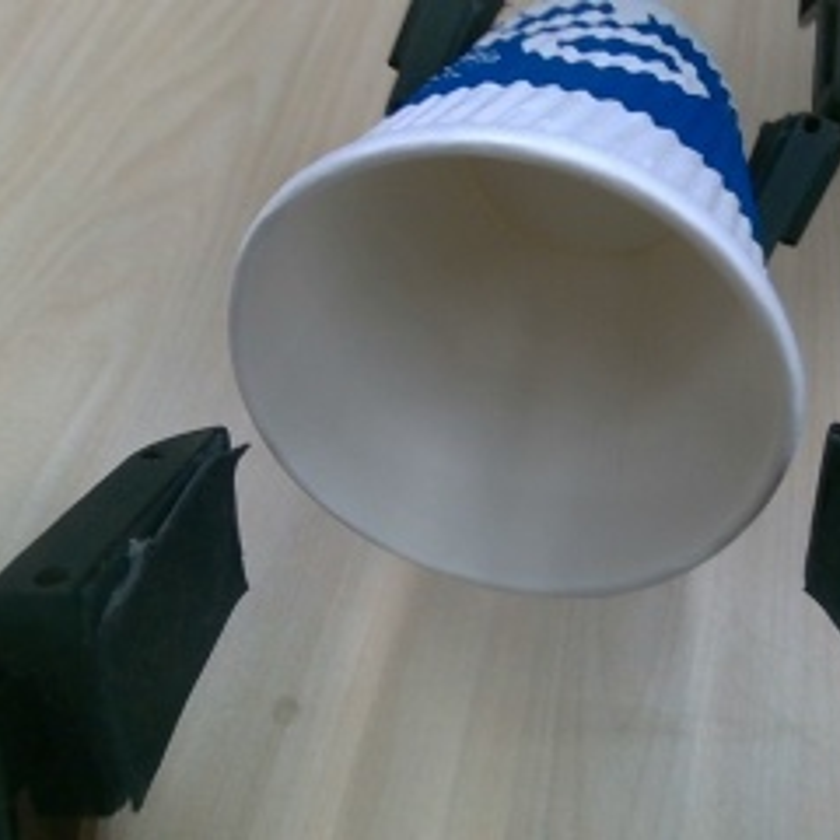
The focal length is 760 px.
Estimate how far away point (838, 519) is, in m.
0.08
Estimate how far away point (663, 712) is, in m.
0.19
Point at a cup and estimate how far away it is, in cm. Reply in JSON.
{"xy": [516, 344], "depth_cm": 14.4}
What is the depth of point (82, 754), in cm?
7.0
